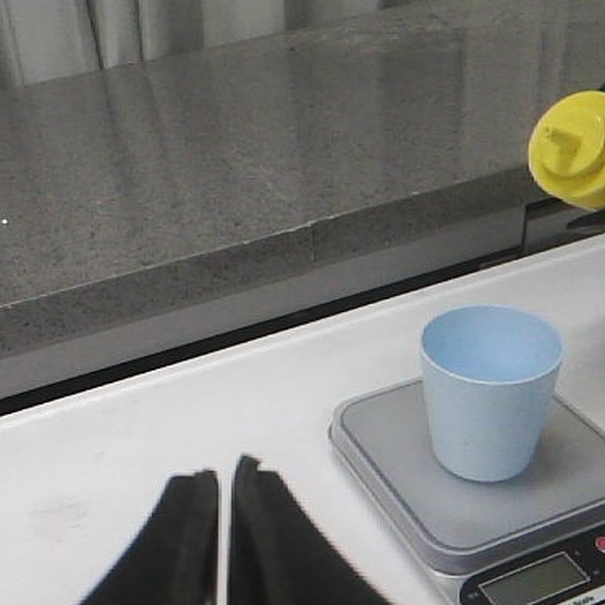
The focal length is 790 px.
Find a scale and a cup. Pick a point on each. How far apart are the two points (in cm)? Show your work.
Scale: at (562, 558), depth: about 43.3 cm
Cup: at (494, 356), depth: about 47.0 cm
Gap in the image plane: about 11.1 cm
Depth gap = 47.0 - 43.3 = 3.7 cm
Distance = sqrt(gap in the image plane^2 + depth gap^2) = sqrt(11.1^2 + 3.7^2) = 11.7 cm
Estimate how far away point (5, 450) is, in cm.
59.7
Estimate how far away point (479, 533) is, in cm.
43.5
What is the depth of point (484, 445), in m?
0.440
